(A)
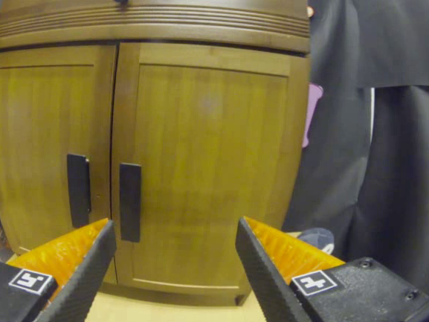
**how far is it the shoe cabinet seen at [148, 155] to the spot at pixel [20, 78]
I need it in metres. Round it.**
roughly 0.28 metres

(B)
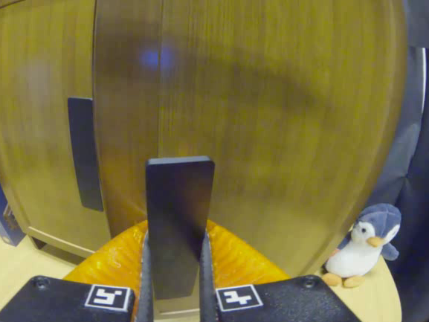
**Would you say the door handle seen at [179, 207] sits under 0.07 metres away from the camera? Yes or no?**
No.

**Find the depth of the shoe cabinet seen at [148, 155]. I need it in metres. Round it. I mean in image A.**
It's roughly 0.34 metres from the lens.

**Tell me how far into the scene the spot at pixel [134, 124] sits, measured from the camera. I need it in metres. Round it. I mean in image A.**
The depth is 0.32 metres.

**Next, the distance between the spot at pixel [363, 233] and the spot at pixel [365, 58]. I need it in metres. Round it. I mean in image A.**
~0.86 metres

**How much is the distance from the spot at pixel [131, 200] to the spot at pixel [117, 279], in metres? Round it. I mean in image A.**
Around 0.26 metres, point to point.

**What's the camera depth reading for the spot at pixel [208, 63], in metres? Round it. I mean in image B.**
0.10 metres from the camera.

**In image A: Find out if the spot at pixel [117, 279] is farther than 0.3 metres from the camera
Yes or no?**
Yes.

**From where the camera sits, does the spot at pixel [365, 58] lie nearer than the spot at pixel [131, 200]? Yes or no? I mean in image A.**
No.

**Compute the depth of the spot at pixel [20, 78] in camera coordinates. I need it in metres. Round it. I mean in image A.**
It's roughly 0.28 metres from the lens.

